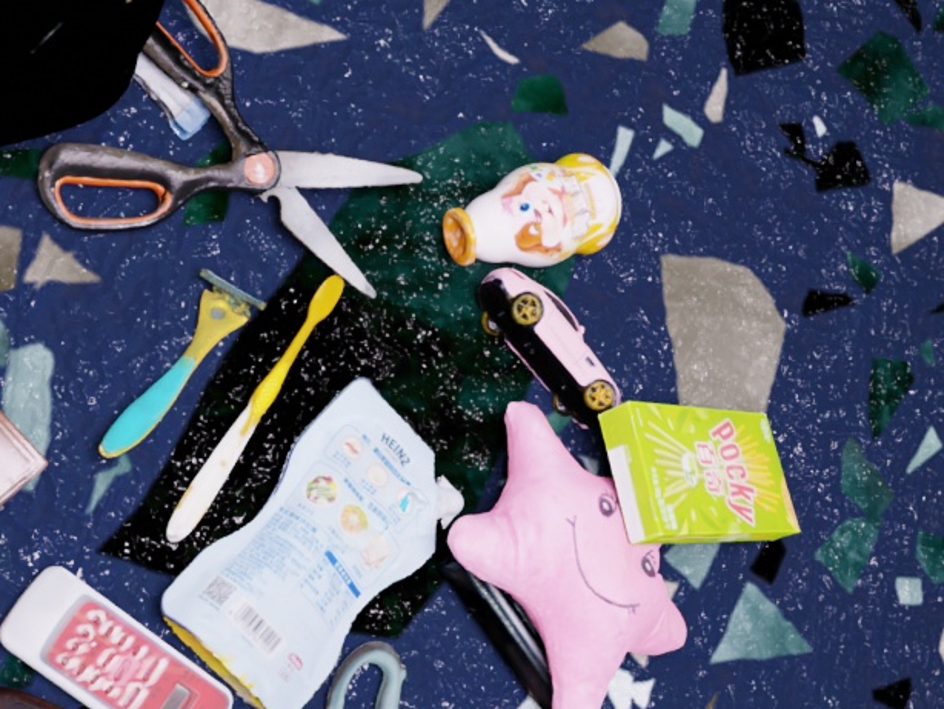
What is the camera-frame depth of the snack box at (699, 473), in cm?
89.0
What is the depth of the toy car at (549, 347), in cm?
88.3
